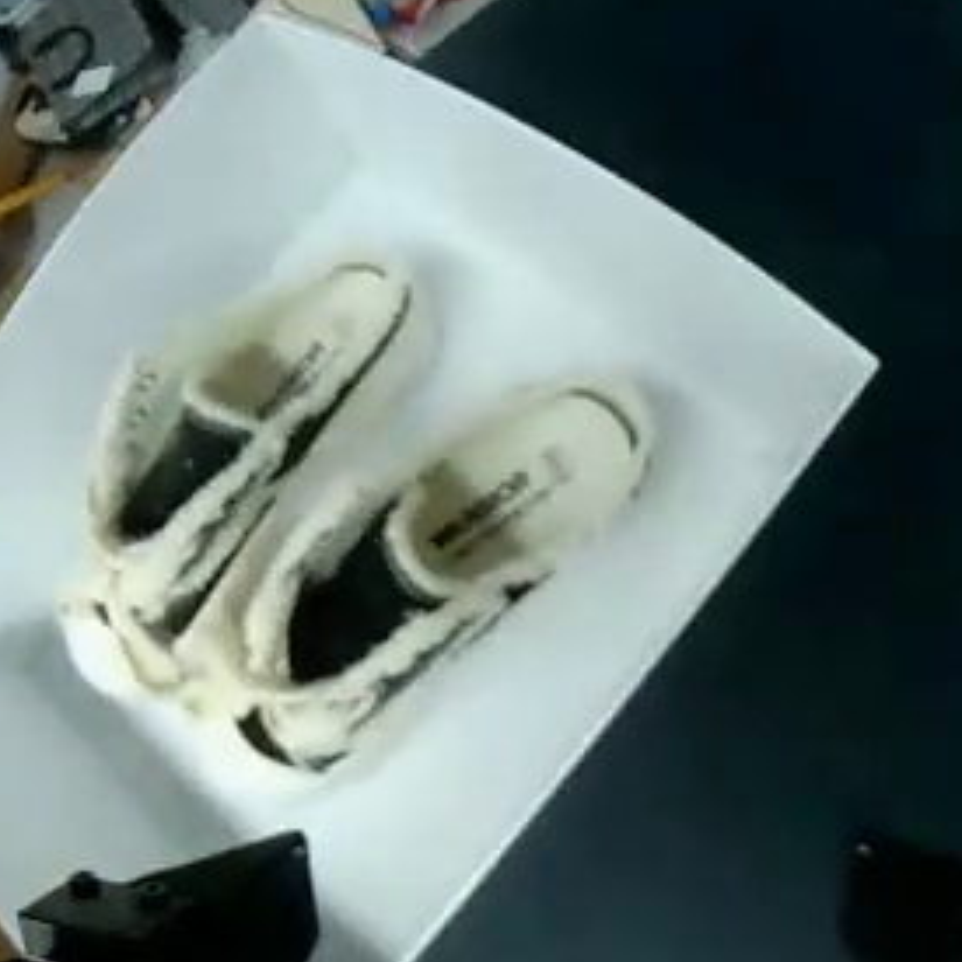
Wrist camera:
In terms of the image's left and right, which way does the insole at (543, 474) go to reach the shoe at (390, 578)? Left.
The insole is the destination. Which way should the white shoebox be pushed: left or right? Right.
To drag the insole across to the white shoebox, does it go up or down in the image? Up.
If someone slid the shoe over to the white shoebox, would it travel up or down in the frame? Up.
